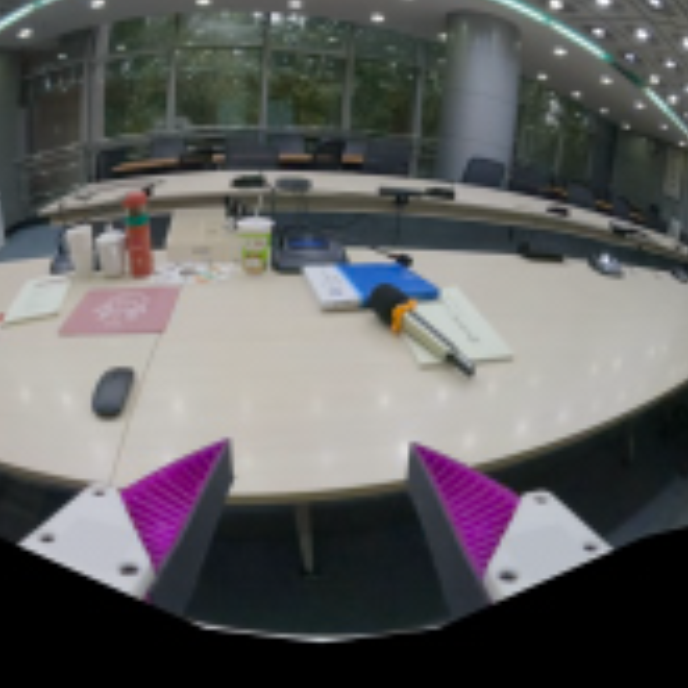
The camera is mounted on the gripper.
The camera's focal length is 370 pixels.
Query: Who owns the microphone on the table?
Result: The photo can't show that.
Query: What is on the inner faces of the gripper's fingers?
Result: The purple inner faces have a row of parallel ridges.
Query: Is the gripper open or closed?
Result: It is open.
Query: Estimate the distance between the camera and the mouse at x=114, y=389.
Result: 0.469 meters
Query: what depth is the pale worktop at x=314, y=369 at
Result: 0.609 meters
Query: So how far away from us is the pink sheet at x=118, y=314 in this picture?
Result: 0.679 meters
